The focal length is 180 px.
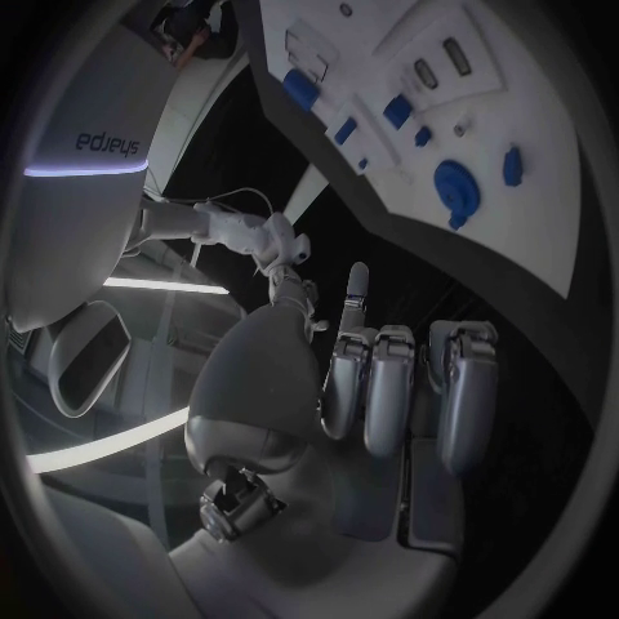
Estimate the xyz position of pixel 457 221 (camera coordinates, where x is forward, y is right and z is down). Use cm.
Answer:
(17.3, 18.8, -9.3)

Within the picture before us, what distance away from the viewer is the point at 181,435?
135.2 cm

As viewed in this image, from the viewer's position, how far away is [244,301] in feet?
5.053

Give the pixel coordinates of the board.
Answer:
(516, 231)

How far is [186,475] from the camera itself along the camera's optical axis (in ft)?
3.817

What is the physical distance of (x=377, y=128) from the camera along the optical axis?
0.200 meters

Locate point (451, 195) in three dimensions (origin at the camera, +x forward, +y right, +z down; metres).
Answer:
(0.151, 0.163, -0.108)

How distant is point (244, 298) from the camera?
1.535 m

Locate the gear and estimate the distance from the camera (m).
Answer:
(455,190), 0.139 m

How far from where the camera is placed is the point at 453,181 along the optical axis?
0.456 feet

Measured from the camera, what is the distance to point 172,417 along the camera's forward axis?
0.930 metres

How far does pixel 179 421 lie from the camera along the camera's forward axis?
960mm
